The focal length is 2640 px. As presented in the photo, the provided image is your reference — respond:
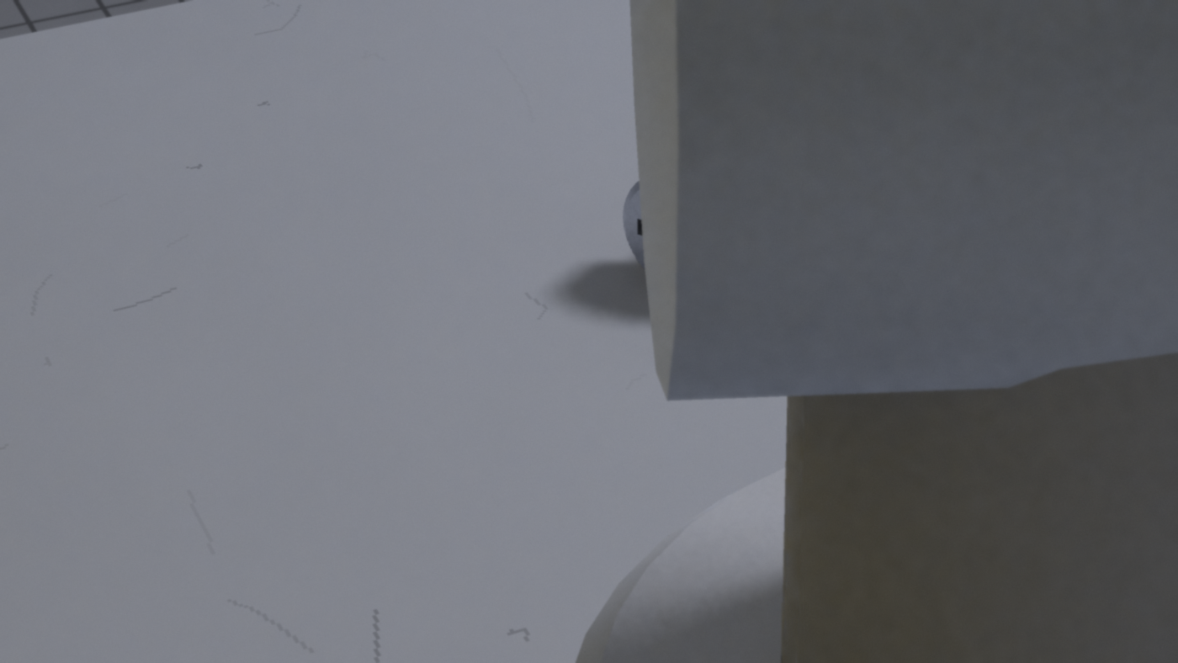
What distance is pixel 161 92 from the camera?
0.499 meters

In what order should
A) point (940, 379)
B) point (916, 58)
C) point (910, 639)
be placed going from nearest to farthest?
1. point (916, 58)
2. point (940, 379)
3. point (910, 639)

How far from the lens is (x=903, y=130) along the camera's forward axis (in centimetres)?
20.2

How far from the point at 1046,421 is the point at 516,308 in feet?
0.670

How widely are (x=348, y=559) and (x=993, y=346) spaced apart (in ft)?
0.556

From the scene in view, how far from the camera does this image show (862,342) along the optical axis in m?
0.222

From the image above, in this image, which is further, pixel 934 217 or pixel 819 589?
pixel 819 589

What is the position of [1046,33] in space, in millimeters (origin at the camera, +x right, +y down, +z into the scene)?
(35, -23, 200)

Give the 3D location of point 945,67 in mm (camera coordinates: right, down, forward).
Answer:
(27, -20, 200)

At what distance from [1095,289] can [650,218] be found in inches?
2.08

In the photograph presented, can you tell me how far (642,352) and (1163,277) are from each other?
0.687ft

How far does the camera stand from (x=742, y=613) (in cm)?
30.9

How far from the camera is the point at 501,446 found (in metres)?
0.399

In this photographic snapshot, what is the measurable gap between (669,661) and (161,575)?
0.101 m

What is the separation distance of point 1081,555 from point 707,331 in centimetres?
4.7

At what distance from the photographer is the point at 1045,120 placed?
0.663ft

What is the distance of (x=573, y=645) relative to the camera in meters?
0.359

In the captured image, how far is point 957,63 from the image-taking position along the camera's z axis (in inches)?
7.89

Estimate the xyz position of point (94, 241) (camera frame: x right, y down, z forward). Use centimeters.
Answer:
(-8.5, -1.5, 45.3)

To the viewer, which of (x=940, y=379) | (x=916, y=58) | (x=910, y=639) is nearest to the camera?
(x=916, y=58)

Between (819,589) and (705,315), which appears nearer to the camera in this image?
(705,315)

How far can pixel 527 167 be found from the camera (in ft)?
1.546
